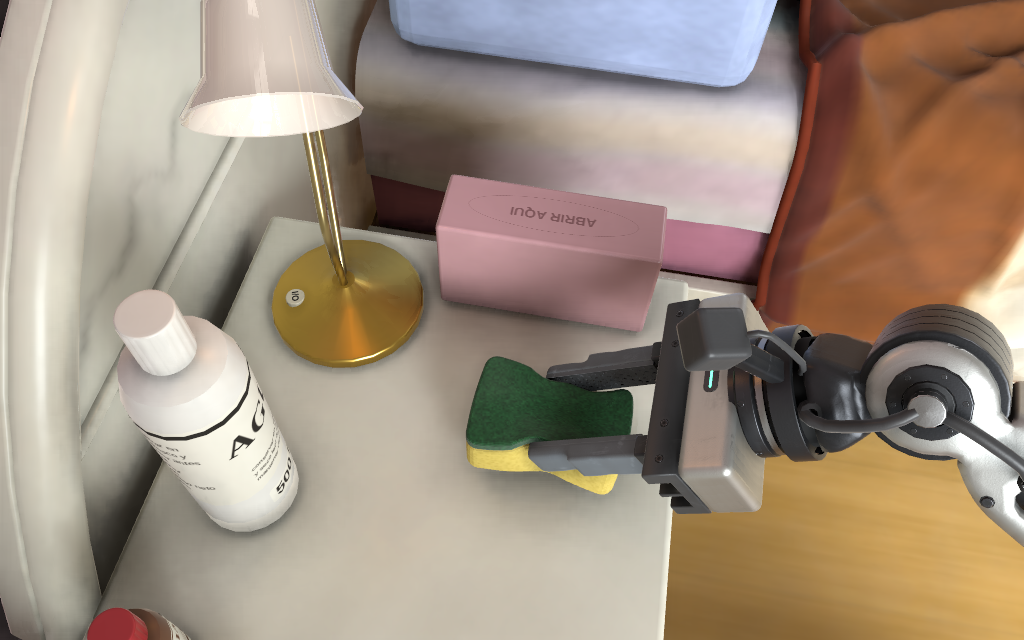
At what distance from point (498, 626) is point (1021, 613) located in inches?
32.27

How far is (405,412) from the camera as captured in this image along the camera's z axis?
1.825 ft

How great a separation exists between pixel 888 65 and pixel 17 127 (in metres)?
0.693

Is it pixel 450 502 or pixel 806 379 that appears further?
pixel 450 502

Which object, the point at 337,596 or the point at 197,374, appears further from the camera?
the point at 337,596

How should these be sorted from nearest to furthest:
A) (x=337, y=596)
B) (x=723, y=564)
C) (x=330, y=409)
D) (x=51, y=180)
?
(x=51, y=180)
(x=337, y=596)
(x=330, y=409)
(x=723, y=564)

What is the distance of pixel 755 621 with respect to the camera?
97.3 cm

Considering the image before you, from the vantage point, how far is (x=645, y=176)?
2.687 ft

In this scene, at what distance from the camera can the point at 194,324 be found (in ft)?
1.303

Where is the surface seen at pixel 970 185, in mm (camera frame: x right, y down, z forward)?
(414, -121, 741)

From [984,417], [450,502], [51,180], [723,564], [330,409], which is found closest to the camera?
[984,417]

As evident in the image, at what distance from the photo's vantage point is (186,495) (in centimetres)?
52.0

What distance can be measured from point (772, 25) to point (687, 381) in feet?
1.727

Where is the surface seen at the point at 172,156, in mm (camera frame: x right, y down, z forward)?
(-215, -104, 521)

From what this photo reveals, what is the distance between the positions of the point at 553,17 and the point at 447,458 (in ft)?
1.311

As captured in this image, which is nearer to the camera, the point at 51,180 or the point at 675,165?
the point at 51,180

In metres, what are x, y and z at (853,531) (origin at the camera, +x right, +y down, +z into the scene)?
(0.432, 0.267, 1.038)

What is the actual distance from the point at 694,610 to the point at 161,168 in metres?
0.777

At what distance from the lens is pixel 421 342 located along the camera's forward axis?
0.587 m

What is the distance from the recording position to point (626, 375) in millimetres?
491

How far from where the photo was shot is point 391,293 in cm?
59.1

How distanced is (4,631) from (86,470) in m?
0.110

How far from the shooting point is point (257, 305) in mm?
601
